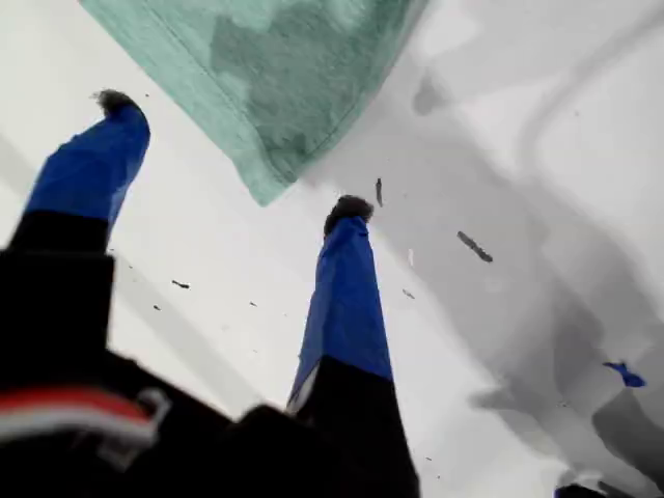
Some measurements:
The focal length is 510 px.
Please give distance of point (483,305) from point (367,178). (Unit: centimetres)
approximately 6.4cm
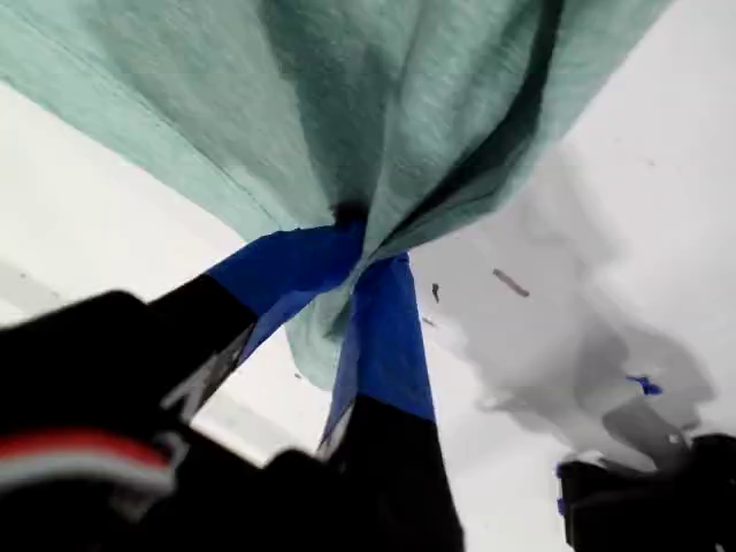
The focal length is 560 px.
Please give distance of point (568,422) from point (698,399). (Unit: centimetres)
approximately 4.9cm
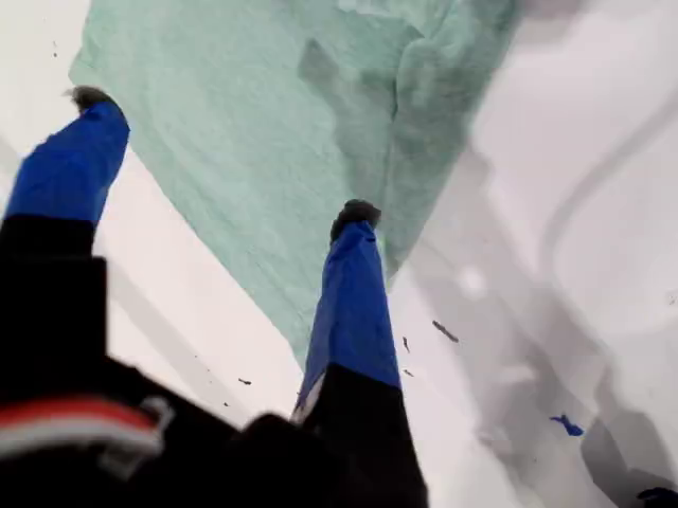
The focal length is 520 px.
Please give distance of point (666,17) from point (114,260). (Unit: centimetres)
approximately 35.3cm
